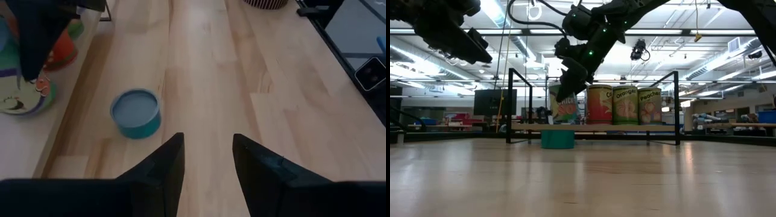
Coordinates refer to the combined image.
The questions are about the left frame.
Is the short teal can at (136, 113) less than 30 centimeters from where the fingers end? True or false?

true

